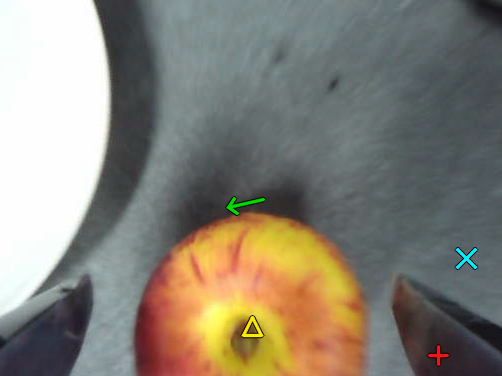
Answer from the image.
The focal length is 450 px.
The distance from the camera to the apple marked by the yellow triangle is 4.6 in.
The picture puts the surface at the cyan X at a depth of 7.3 in.
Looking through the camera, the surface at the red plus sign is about 4.3 in away.
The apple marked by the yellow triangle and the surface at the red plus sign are 1.8 in apart.
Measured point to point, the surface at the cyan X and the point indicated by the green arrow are 3.9 in apart.
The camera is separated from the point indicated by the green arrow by 7.1 in.
